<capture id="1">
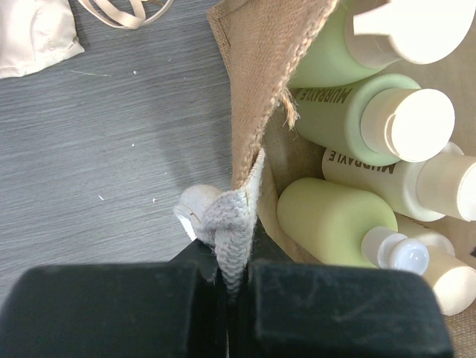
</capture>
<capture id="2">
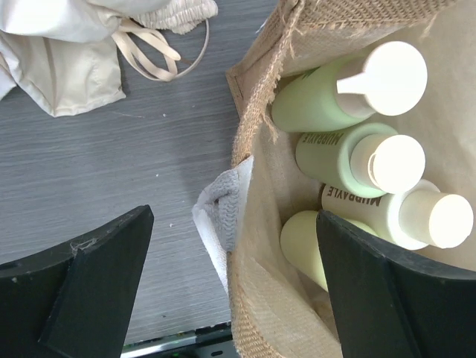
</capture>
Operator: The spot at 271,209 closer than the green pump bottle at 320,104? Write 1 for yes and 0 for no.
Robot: 0
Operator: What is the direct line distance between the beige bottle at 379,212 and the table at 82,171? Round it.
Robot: ~13 in.
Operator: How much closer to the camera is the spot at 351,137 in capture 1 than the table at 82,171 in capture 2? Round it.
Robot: 5 in.
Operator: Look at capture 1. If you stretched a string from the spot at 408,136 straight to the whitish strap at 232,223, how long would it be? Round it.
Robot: ~6 in.
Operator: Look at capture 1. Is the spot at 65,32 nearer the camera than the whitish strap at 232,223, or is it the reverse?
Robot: The whitish strap at 232,223.
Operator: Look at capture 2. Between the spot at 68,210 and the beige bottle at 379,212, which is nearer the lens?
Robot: The beige bottle at 379,212.
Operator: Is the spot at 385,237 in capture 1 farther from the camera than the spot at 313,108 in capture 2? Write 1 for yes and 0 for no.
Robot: 0
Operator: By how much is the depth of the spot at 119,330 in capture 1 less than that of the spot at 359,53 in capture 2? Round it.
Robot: 7 in.
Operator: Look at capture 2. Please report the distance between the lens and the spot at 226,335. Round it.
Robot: ~16 in.
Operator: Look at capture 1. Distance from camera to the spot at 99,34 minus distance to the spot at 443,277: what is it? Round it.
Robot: ~2 in.
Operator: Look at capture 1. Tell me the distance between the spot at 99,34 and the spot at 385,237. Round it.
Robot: ~12 in.
